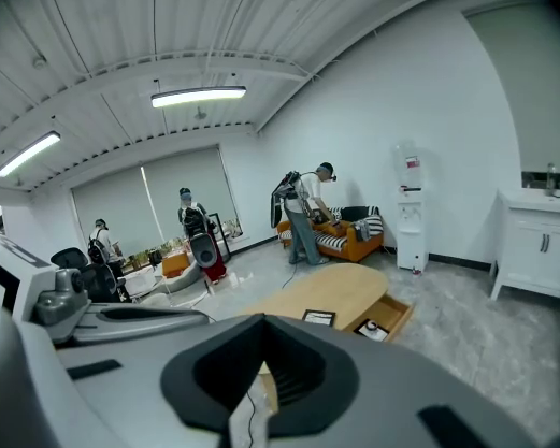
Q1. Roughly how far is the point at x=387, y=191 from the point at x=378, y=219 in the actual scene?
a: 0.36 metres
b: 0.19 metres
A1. a: 0.36 metres

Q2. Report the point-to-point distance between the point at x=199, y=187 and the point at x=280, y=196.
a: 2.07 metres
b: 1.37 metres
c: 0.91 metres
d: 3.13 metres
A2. a: 2.07 metres

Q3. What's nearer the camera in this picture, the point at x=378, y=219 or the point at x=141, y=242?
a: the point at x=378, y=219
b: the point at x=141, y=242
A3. a: the point at x=378, y=219

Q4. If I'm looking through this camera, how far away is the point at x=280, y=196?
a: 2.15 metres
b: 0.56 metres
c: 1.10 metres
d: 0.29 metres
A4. a: 2.15 metres

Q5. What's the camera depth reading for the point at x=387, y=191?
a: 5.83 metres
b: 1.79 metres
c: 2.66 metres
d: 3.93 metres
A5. b: 1.79 metres

